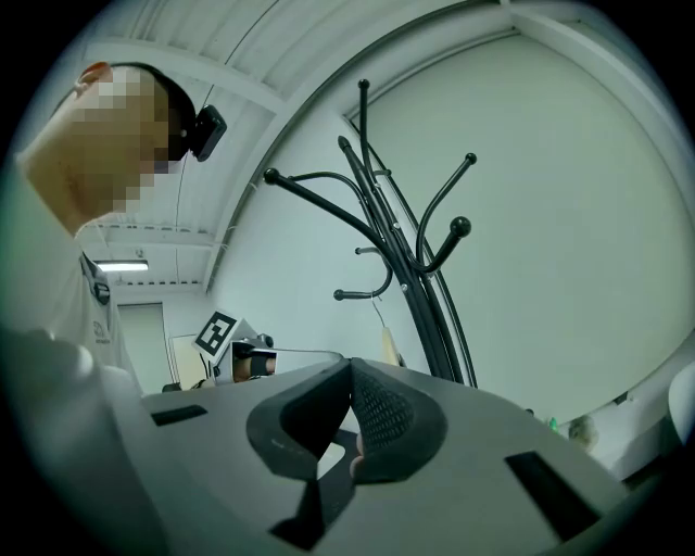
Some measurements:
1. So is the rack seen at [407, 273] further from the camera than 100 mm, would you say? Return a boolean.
true
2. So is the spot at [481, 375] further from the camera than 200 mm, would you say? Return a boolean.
true
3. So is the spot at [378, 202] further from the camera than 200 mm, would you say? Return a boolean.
true
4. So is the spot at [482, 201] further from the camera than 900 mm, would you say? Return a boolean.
false
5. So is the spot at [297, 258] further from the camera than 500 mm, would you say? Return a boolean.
true
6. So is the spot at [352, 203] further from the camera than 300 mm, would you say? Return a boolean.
true
